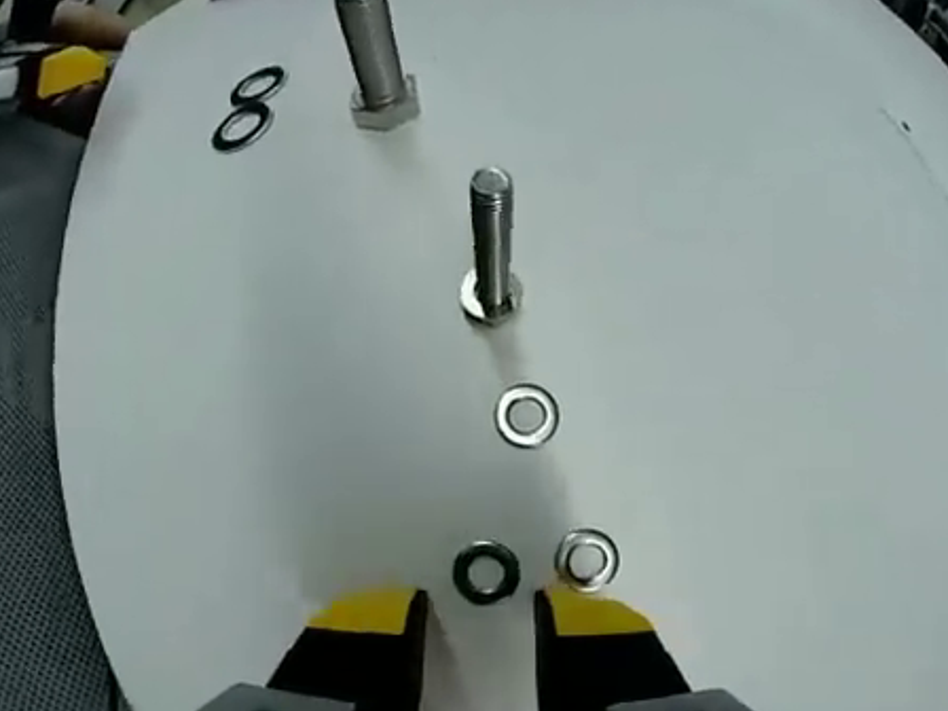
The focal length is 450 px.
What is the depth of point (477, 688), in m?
0.116
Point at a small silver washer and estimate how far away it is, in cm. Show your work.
Location: (534, 396)
Endpoints: (526, 384), (526, 447)
Size in pixels = 447 − 384 = 63 px
True size ≈ 2.0 cm
Distance from the camera = focal length × true size ÷ size in pixels = 450 × 2.0 ÷ 63 = 14.3 cm
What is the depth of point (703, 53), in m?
0.176
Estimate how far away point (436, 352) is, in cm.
14.1
